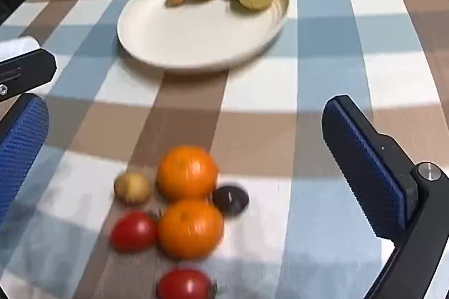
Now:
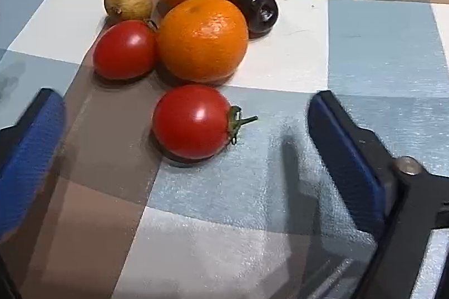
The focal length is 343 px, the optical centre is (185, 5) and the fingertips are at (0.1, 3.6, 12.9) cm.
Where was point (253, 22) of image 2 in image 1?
[228, 214]
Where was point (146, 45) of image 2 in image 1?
[149, 230]
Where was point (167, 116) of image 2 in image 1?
[167, 289]
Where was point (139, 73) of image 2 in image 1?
[145, 246]
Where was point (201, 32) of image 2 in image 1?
[188, 234]
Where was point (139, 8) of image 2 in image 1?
[142, 197]
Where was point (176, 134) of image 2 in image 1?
[173, 298]
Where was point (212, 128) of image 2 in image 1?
[197, 296]
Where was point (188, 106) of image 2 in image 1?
[181, 282]
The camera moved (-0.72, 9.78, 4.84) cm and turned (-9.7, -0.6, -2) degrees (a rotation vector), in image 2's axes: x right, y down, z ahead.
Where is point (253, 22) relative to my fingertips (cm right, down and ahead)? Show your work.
Same point in image 1: (228, 214)
Lens distortion: too large to triangulate
Depth ≈ 17.4 cm
Right of the camera = (x - centre x) · depth / focal length = (253 - 185) · 17.4 / 343 = 3.4 cm
Down from the camera = (y - centre y) · depth / focal length = (22 - 5) · 17.4 / 343 = 0.9 cm
Offset = (right, down, depth) - fingertips = (3.4, 0.9, 17.4) - (0.1, 3.6, 12.9) = (3.3, -2.7, 4.5) cm
Between the fingers? no
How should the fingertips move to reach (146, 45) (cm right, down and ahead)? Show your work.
Same point in image 1: (149, 230)
Lens distortion: too large to triangulate
Depth ≈ 16.8 cm
Right of the camera = (x - centre x) · depth / focal length = (146 - 185) · 16.8 / 343 = -1.9 cm
Down from the camera = (y - centre y) · depth / focal length = (45 - 5) · 16.8 / 343 = 2.0 cm
Offset = (right, down, depth) - fingertips = (-1.9, 2.0, 16.8) - (0.1, 3.6, 12.9) = (-2.0, -1.6, 3.9) cm
Between the fingers? no
